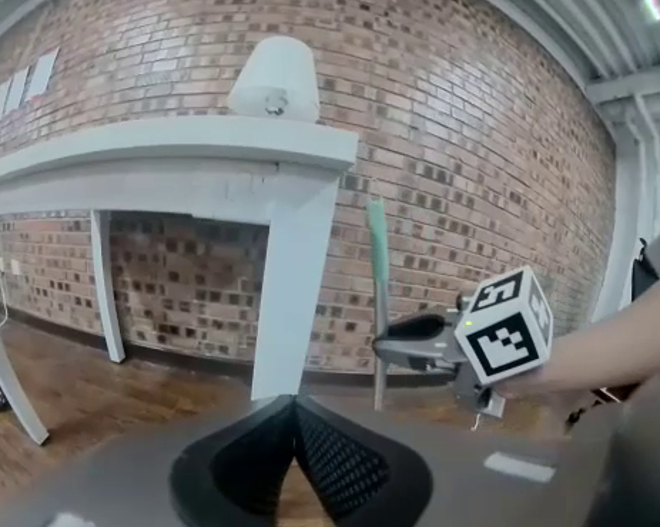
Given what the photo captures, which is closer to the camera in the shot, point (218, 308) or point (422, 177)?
point (218, 308)

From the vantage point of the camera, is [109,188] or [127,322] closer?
[109,188]

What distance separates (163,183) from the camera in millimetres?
151

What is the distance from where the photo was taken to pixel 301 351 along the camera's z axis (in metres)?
0.196

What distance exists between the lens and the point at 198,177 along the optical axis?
15.6cm

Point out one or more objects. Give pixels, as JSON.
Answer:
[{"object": "handle", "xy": [378, 268]}]

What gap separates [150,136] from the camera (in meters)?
0.118

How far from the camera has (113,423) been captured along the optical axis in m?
0.366

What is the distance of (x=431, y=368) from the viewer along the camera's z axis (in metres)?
0.215

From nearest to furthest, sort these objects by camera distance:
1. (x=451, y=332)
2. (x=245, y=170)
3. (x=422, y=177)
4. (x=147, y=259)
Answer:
(x=245, y=170) < (x=451, y=332) < (x=147, y=259) < (x=422, y=177)

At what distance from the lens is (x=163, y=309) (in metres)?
0.695

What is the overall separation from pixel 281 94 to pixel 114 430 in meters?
1.050

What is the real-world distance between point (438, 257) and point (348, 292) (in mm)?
418

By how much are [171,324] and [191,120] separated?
0.876 metres

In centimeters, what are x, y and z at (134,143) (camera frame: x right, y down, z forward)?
(-14.3, -9.9, 11.5)

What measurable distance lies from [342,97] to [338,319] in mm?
847

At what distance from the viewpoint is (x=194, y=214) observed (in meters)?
0.161

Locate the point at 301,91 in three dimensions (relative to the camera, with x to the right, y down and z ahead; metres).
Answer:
(-0.046, -0.359, 0.391)
